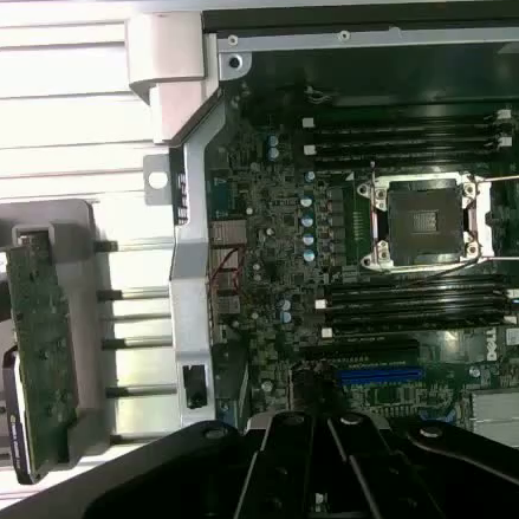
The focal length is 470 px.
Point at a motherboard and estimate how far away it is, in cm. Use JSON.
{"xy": [406, 248], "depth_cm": 36.0}
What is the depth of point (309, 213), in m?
0.358
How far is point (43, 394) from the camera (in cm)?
31.2
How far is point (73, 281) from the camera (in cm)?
37.0
